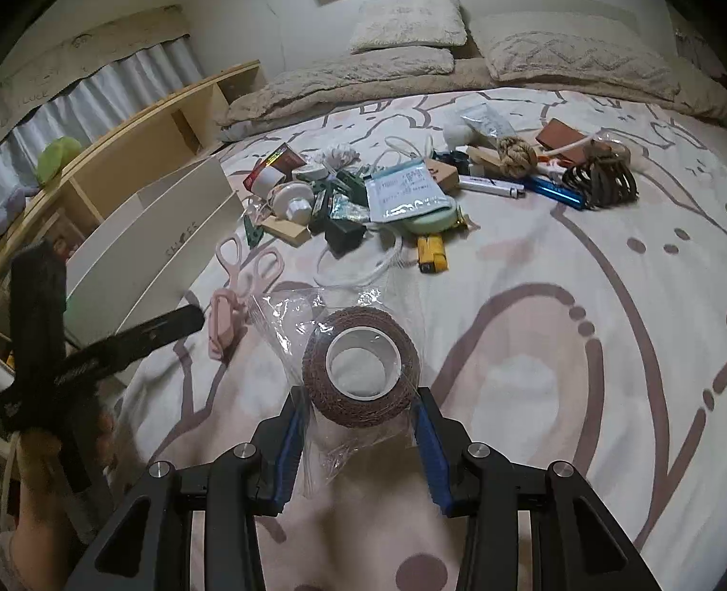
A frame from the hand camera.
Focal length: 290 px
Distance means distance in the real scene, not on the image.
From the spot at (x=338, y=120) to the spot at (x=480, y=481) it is 79 cm.
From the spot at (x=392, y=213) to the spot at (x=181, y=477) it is 23 cm.
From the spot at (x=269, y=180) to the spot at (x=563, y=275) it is 35 cm.
